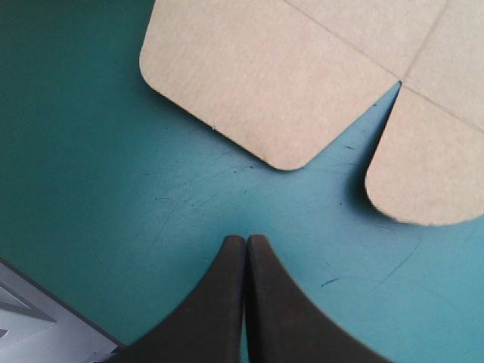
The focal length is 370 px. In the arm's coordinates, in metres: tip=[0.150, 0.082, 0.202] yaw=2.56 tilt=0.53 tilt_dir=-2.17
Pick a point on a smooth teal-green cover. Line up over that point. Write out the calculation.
Smooth teal-green cover: at (123, 193)
Spot straight below the gripper: (239, 244)
Offset right in the picture ≈ -0.078 m
Offset up in the picture ≈ 0.033 m
Picture right, in the arm's axes = (cos(yaw), sin(yaw)) = (cos(2.56), sin(2.56)) = (-0.836, 0.549)
Picture up, in the arm's axes = (-sin(yaw), cos(yaw)) = (-0.549, -0.836)
Move = offset right · picture right + offset up · picture up = -0.078 · (-0.836, 0.549) + 0.033 · (-0.549, -0.836) = (0.047, -0.070) m
New position = tip + move = (0.150, 0.082) + (0.047, -0.070) = (0.197, 0.012) m
Length of the move = √(0.047² + (-0.070)²) = 0.084 m
Lined up before moving (within 0.02 m)? 0.084 ≥ 0.02, so no
